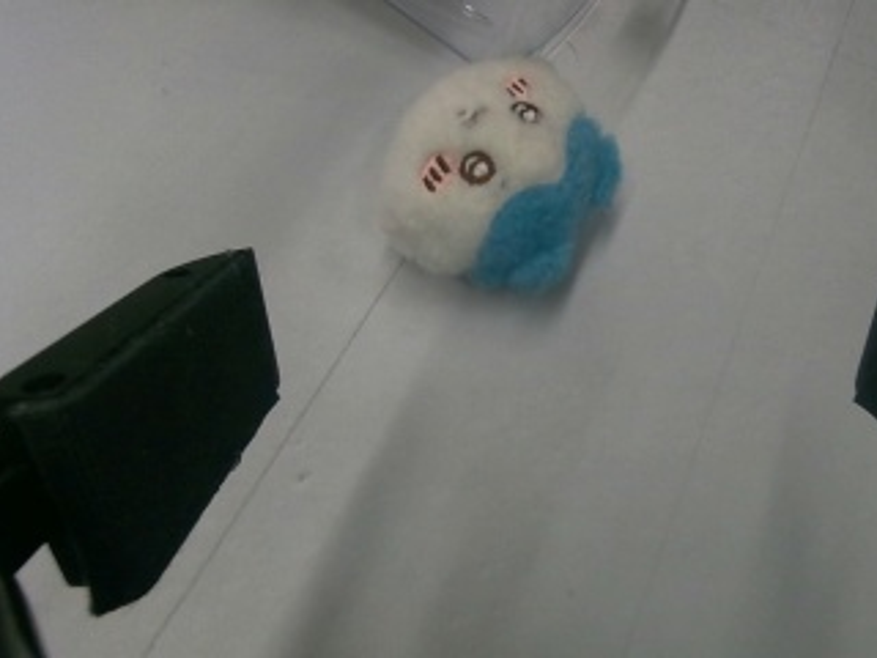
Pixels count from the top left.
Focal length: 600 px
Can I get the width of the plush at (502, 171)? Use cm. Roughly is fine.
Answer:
Roughly 5 cm.
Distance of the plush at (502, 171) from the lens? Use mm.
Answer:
Roughly 138 mm.
